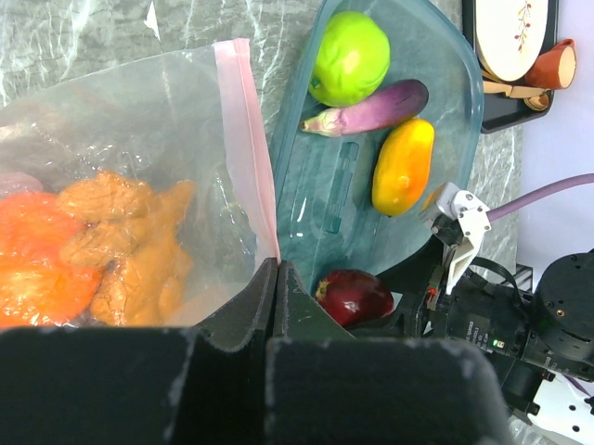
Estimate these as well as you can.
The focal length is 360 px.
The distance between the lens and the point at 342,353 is 3.2 cm.
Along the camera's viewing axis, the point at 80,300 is 22.2 cm out.
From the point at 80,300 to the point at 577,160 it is 75.3 cm.
